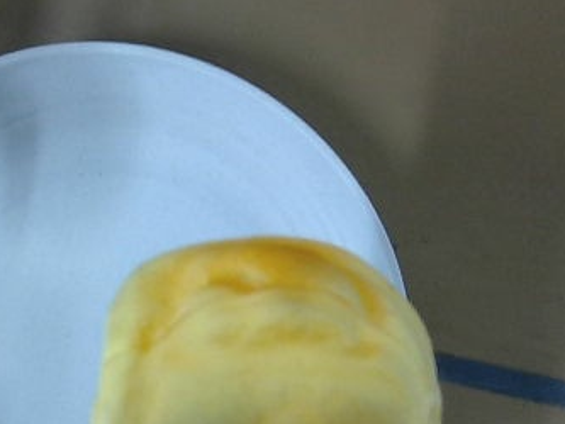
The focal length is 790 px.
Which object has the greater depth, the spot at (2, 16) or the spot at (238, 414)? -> spot at (2, 16)
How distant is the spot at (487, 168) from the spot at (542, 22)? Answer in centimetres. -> 4.9
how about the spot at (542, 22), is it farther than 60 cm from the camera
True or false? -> false
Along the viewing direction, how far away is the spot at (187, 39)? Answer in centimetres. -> 26.3
